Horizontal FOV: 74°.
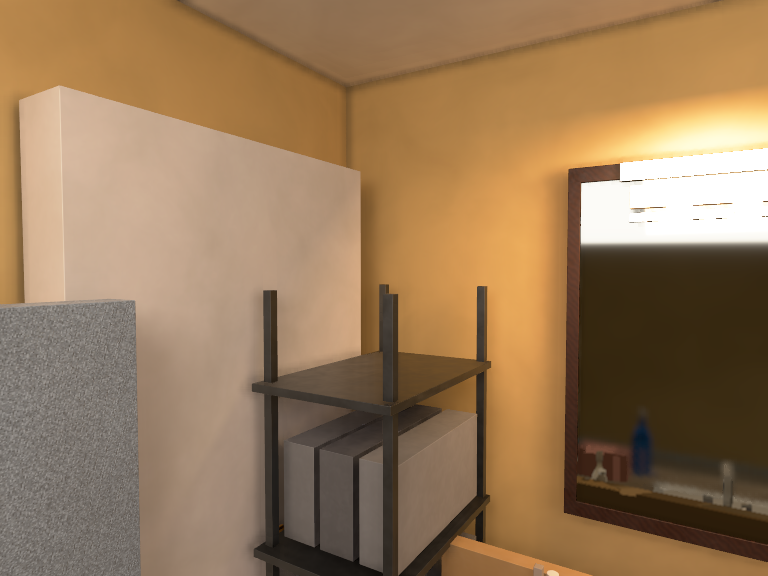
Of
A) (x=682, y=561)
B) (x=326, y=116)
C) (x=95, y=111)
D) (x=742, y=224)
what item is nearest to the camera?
(x=95, y=111)

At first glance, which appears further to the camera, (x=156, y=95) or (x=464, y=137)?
(x=464, y=137)

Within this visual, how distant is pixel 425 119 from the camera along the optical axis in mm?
2058

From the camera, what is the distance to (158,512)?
4.204ft

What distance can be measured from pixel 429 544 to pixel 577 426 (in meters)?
0.632

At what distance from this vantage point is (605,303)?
5.463ft

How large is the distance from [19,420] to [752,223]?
5.994ft

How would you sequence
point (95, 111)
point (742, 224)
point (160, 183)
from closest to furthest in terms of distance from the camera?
point (95, 111) → point (160, 183) → point (742, 224)

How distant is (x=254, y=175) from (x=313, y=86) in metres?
0.725

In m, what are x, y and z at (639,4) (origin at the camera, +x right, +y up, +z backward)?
(0.780, 0.866, -1.549)

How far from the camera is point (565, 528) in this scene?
1820mm

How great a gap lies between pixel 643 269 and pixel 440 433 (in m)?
0.826

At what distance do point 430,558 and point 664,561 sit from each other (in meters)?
0.812

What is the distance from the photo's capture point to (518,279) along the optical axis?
188.0cm

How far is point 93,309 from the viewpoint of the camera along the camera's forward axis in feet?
3.198

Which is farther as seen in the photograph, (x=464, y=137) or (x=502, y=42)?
(x=464, y=137)

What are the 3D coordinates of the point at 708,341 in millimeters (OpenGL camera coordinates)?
(971, -160, -1518)

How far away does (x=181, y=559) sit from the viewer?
1.342 m

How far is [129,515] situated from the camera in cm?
104.6

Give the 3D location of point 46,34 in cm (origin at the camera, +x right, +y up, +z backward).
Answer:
(-81.3, 61.1, -122.2)

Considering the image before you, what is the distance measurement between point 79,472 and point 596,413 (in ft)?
4.855

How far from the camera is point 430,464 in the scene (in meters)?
1.514
